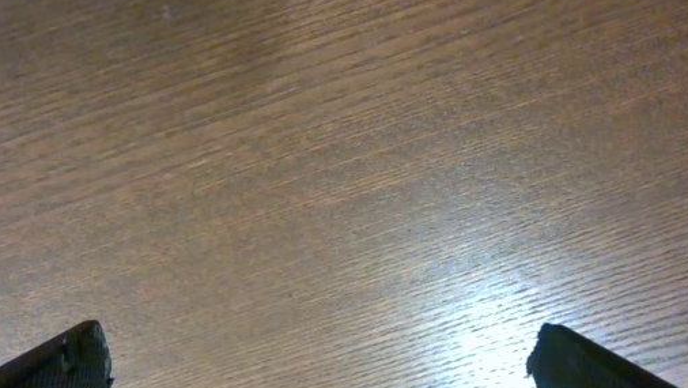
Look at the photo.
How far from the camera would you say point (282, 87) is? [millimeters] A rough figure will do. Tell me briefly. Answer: Depth: 177 millimeters.
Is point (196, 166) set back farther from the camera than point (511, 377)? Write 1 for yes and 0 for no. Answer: 0
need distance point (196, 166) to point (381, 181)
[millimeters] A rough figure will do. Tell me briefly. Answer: approx 78 millimeters
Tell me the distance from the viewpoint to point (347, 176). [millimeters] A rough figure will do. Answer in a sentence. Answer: The camera is 188 millimeters from point (347, 176).
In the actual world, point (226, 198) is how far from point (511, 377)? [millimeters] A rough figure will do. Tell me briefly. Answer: Estimated: 158 millimeters.
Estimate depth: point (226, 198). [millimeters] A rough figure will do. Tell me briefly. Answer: Around 184 millimeters.
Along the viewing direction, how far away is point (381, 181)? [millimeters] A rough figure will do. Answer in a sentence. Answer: Point (381, 181) sits about 189 millimeters away.
